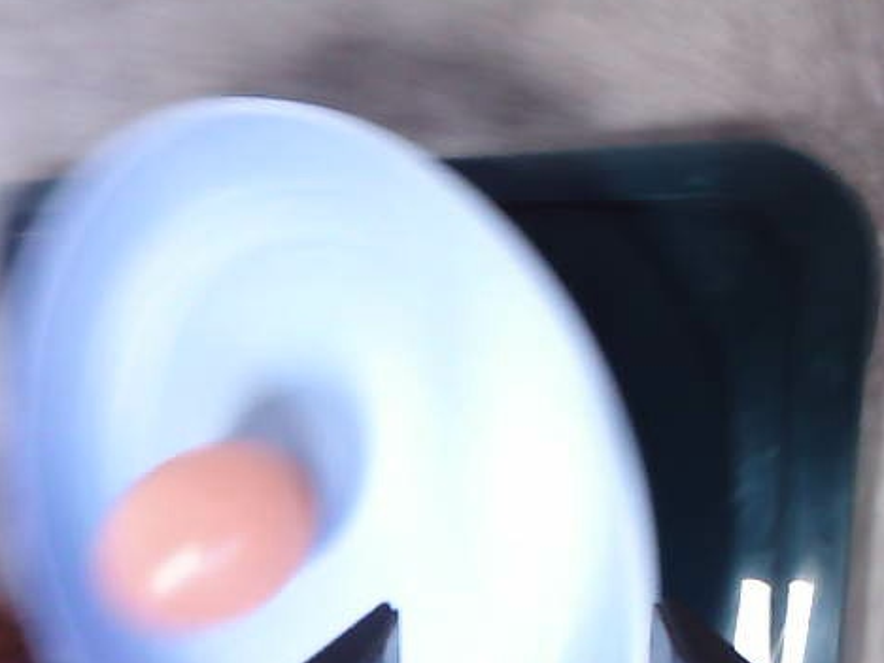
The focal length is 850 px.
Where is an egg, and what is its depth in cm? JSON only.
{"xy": [216, 526], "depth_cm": 20.0}
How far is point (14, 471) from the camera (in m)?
0.249
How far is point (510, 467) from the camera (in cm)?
18.6
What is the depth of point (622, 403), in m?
0.178
